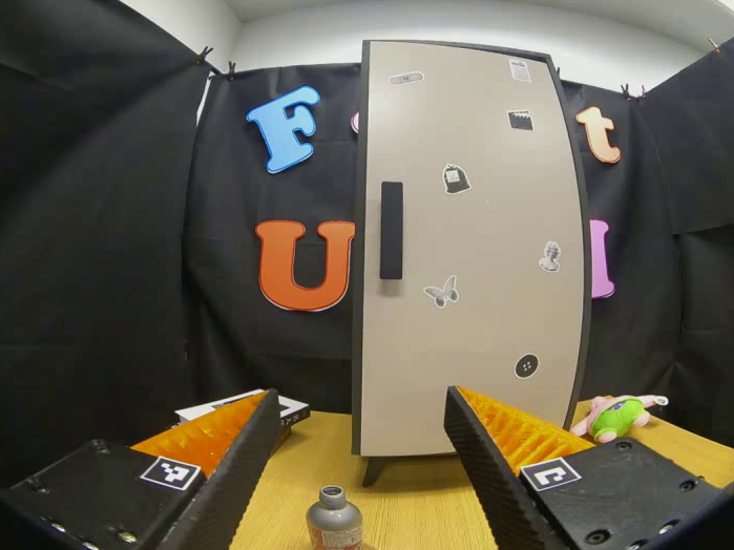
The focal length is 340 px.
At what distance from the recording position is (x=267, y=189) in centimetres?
96.8

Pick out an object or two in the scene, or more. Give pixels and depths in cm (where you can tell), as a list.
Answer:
- bottle [334, 528]
- table [428, 526]
- toy [615, 417]: 49.6 cm
- cabinet [476, 253]: 48.0 cm
- dark handle [391, 230]: 47.6 cm

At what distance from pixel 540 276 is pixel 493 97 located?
1.174 ft

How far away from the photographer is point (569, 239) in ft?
1.547

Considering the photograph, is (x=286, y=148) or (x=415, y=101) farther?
(x=286, y=148)

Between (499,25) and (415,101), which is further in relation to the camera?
(499,25)

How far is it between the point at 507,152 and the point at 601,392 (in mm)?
1007

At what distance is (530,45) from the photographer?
120.0 cm

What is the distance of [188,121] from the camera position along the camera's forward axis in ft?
2.904

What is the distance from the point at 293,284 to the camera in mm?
925

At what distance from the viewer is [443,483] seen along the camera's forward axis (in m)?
0.521

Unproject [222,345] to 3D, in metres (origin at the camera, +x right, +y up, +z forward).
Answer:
(-0.453, -0.261, 0.969)

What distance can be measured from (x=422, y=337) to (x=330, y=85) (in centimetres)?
100.6

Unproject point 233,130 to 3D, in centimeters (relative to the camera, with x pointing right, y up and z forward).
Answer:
(-46.0, 54.6, 98.0)

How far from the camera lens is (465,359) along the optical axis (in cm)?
47.5

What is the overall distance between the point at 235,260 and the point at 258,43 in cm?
160.0

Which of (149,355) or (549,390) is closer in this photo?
(549,390)

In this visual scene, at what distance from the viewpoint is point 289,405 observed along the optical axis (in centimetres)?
68.5
